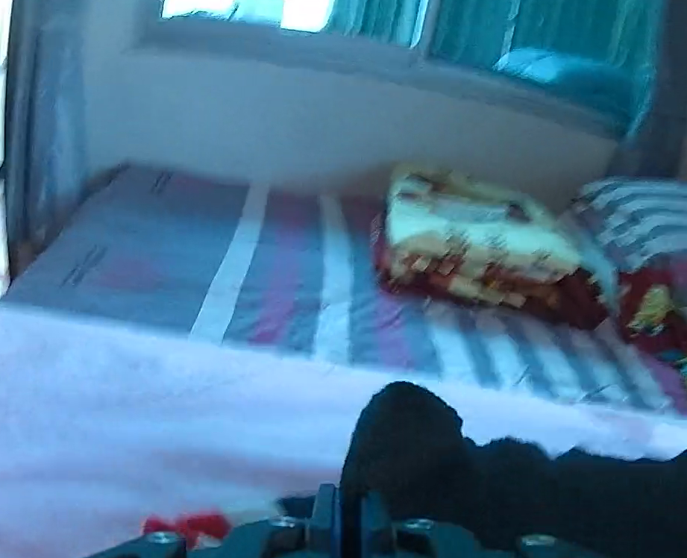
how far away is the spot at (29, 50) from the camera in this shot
126.6 cm
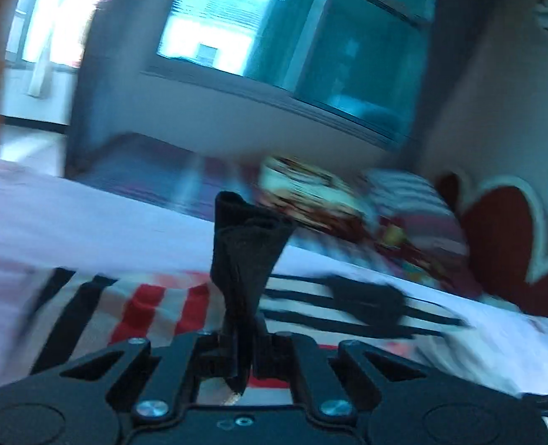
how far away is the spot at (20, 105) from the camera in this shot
235.7 cm
